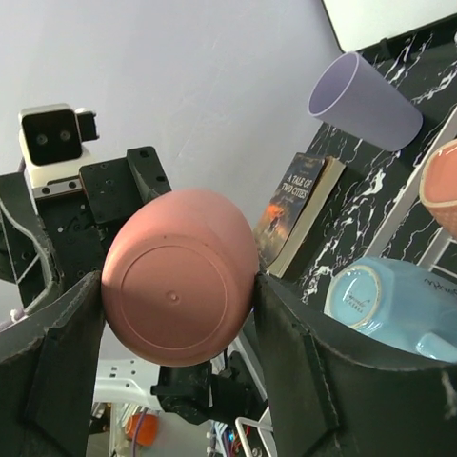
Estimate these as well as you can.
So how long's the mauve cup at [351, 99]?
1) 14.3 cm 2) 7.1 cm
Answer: 1)
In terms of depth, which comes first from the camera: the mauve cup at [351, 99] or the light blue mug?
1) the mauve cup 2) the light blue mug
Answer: 2)
